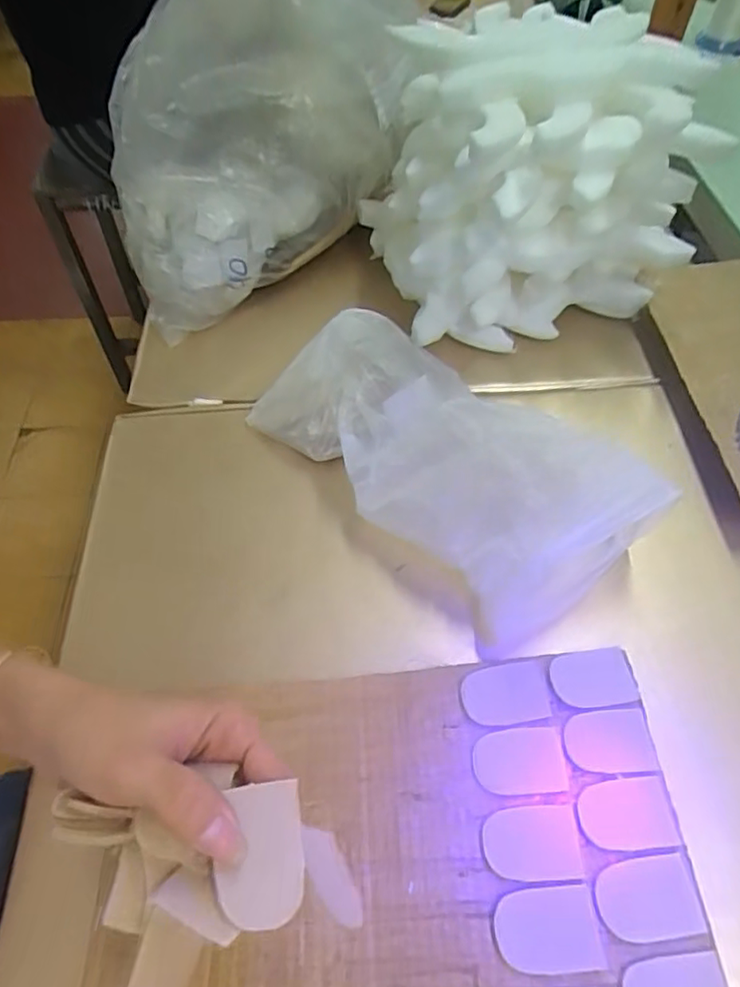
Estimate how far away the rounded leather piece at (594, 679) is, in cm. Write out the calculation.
Edge pixels: (549, 680), (635, 680)
Physical size ≈ 4.9 cm
Size in pixels = 635 - 549 = 86 px
Focal length ≈ 620 px
Depth = focal length * physical size / size in pixels = 620 * 4.9 / 86 = 35.3 cm
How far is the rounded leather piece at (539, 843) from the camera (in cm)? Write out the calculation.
Edge pixels: (481, 843), (579, 844)
Physical size ≈ 4.9 cm
Size in pixels = sqrt((579 - 481)^2 + (844 - 843)^2) = 98 px
Depth = focal length * physical size / size in pixels = 620 * 4.9 / 98 = 31.0 cm
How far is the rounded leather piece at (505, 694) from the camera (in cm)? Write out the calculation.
Edge pixels: (460, 701), (548, 687)
Physical size ≈ 5.0 cm
Size in pixels = sqrt((548 - 460)^2 + (701 - 687)^2) = 89 px
Depth = focal length * physical size / size in pixels = 620 * 5.0 / 89 = 34.8 cm
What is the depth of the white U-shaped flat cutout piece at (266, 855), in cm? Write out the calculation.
Edge pixels: (252, 783), (263, 931)
Physical size ≈ 5.5 cm
Size in pixels = sqrt((263 - 252)^2 + (931 - 783)^2) = 148 px
Depth = focal length * physical size / size in pixels = 620 * 5.5 / 148 = 23.0 cm
